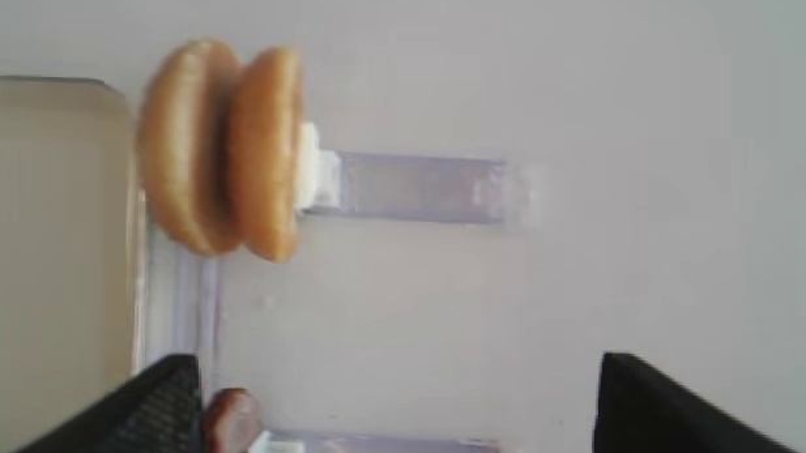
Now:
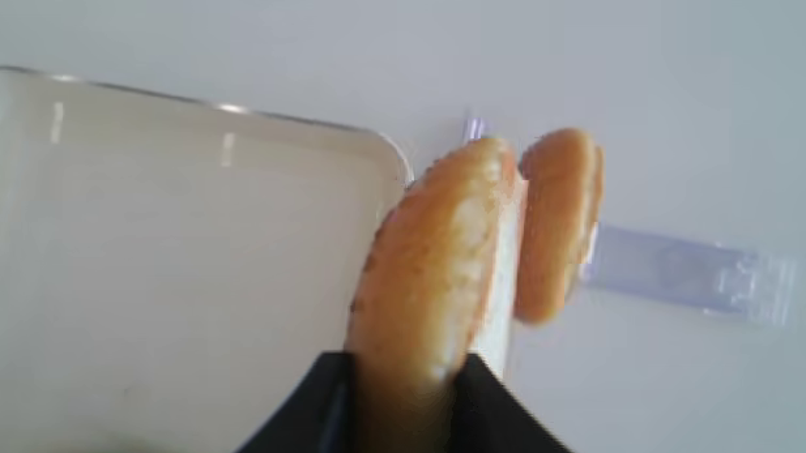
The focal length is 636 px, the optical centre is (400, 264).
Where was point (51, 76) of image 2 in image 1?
out of view
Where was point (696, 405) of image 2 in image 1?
[467, 315]
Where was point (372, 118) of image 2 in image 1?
[115, 66]
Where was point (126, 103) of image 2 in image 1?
out of view
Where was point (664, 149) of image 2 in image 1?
[410, 69]
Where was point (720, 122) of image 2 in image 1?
[460, 36]
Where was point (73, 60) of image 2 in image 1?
out of view
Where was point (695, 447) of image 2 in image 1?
[470, 354]
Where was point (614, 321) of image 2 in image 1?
[382, 245]
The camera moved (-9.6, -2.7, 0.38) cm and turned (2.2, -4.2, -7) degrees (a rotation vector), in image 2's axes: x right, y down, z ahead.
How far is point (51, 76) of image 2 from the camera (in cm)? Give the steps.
Match in image 1: out of view, so can't triangulate
Depth: about 35.5 cm
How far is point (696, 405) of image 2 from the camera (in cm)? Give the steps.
Match in image 1: (467, 315)
Lens distortion: small
Without the rotation = (467, 315) rotated by (-2.2, 4.2, 7) degrees = (507, 351)
Disparity in x = 507 - 696 = -189 px
Pixels from centre = 507 - 400 = 107 px
Depth = (focal length * move right - pixels from centre * move ahead) / disparity = (636 * (-9.6) - 107 * 0.38) / (-189) = (-6105.6 - 40.66) / (-189) = -6146.26 / (-189) = 32.5 cm
